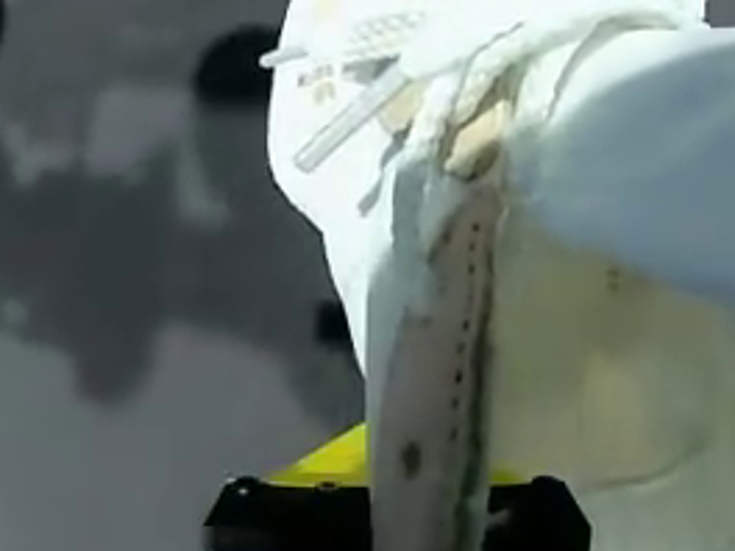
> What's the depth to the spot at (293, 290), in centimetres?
Approximately 24.2 cm
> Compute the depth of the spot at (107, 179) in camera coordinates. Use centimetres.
Approximately 26.7 cm
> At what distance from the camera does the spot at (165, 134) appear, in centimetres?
Approximately 25.8 cm
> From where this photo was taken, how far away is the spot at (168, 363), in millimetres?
Approximately 258 mm
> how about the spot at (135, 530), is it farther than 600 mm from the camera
Nope
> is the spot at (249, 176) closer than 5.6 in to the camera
Nope
